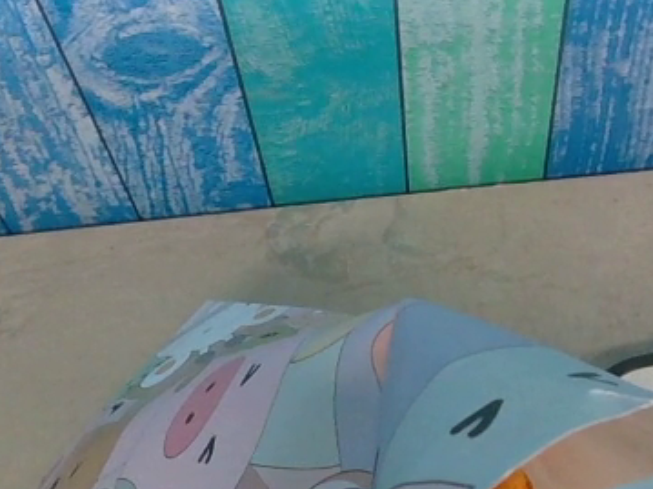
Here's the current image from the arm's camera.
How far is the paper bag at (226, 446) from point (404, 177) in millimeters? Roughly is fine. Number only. 351
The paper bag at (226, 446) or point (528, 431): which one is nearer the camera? point (528, 431)
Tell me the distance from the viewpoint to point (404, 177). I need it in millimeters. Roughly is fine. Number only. 487
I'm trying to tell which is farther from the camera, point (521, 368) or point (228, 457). point (228, 457)
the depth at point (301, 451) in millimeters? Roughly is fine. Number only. 133
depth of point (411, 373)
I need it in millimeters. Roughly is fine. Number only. 121
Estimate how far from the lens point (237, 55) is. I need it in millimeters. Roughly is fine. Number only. 419
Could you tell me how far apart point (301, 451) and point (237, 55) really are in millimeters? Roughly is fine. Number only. 325
